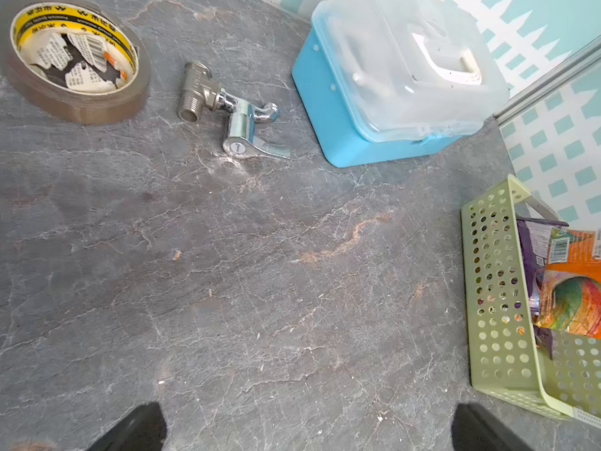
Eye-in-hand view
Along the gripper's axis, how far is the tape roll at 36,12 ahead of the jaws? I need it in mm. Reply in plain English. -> The approach depth from the fingertips to the tape roll at 36,12 is about 224 millimeters.
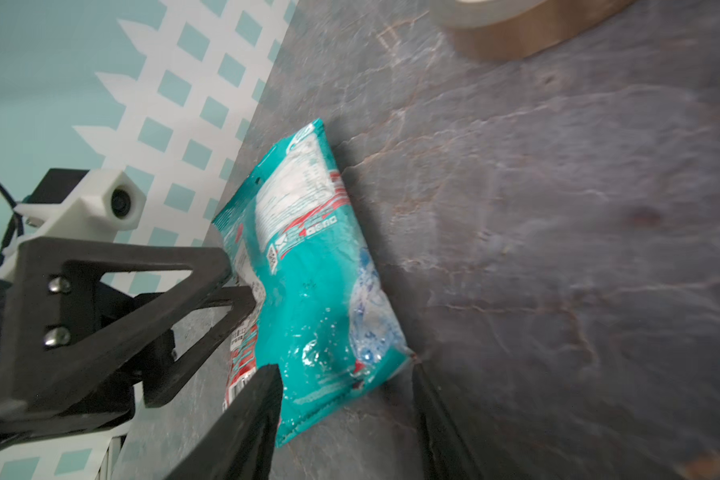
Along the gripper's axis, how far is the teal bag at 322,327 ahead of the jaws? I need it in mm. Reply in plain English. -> The approach depth from the fingertips to the teal bag at 322,327 is about 23 millimeters.
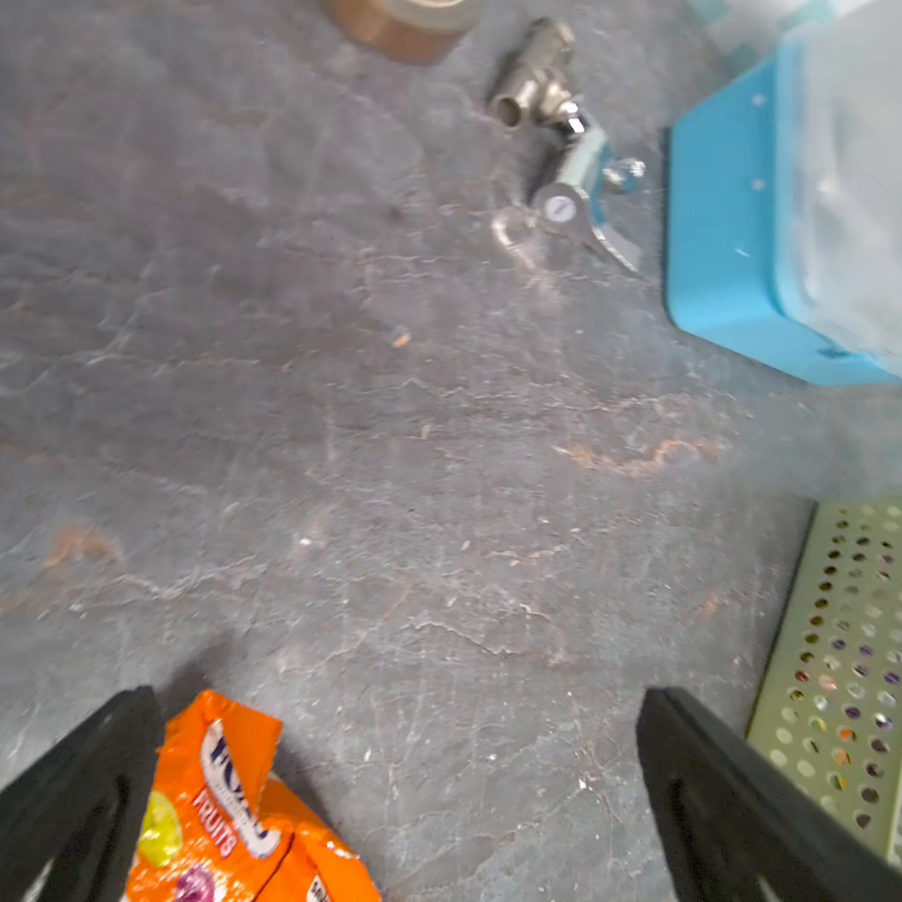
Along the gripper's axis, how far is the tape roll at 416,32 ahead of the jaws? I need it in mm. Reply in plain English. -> The approach depth from the fingertips to the tape roll at 416,32 is about 200 millimeters.
